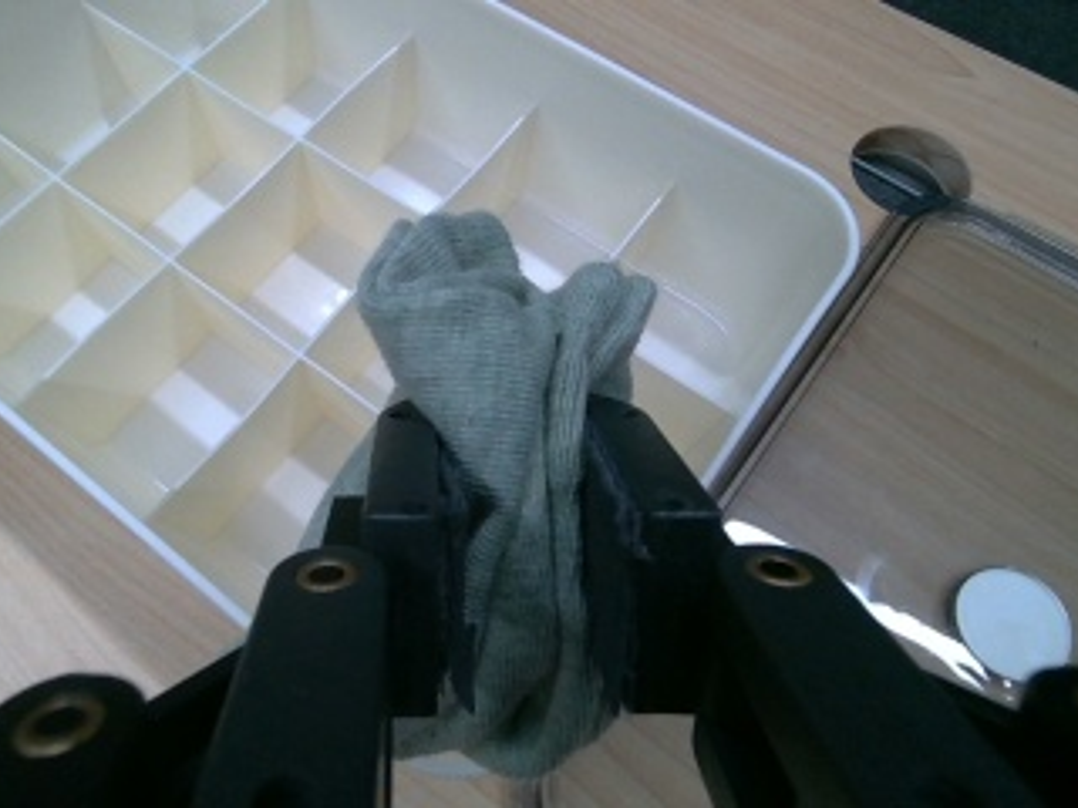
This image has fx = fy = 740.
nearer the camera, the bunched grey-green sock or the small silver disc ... The bunched grey-green sock
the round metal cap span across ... 4.8 cm
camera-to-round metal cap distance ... 31.1 cm
